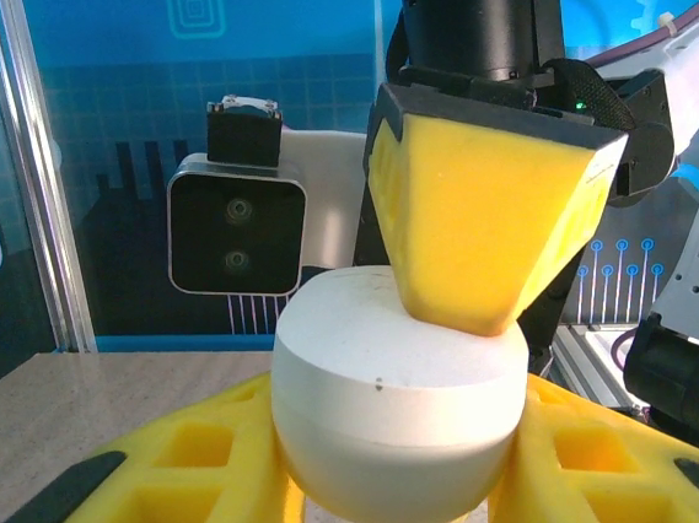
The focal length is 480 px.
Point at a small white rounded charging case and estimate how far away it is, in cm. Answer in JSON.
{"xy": [401, 408], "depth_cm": 6.2}
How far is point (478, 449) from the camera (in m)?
0.07
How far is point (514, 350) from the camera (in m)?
0.07
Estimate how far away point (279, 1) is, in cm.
63.1
